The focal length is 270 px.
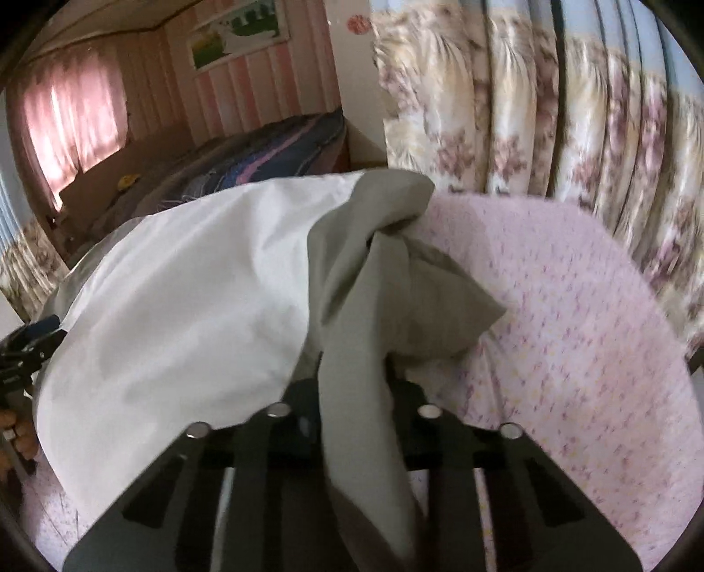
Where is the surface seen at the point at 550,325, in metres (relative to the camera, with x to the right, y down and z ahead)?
(0.137, 0.025, 0.150)

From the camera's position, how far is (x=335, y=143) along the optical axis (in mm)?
1623

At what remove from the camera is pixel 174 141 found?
8.172 ft

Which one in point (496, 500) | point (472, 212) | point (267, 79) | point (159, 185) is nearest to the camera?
point (496, 500)

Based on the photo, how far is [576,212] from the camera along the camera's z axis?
24.4 centimetres

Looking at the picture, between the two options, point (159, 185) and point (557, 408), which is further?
point (159, 185)

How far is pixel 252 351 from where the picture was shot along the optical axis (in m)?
0.144

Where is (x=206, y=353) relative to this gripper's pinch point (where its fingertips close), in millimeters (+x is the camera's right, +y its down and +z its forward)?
(-90, 3, 14)

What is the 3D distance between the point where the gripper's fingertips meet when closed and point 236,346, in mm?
72

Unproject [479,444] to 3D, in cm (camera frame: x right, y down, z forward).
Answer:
(3.6, 4.4, 6.1)

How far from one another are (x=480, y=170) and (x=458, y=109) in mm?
85

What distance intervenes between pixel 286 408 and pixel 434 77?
316mm

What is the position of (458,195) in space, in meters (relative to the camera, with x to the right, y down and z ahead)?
(0.125, -0.112, 0.293)

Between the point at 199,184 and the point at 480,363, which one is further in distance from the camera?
the point at 199,184

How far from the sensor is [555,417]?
10.7 centimetres

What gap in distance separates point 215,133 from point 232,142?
1.146 meters

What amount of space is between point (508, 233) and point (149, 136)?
11.865 feet

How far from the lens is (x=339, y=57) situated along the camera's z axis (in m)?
1.658

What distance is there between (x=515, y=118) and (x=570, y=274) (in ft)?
0.609

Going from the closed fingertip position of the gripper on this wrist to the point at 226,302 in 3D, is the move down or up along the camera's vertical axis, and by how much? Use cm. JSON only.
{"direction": "up", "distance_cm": 2.8}

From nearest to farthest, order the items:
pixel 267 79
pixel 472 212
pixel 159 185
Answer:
1. pixel 472 212
2. pixel 159 185
3. pixel 267 79

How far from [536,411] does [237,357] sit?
0.566 feet

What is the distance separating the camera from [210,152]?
199.2 centimetres

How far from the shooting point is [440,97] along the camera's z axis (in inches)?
8.99

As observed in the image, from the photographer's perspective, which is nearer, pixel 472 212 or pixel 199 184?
pixel 472 212

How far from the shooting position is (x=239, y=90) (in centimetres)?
233.3

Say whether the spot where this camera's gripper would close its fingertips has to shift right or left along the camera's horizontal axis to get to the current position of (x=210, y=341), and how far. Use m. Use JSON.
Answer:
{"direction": "left", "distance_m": 0.090}
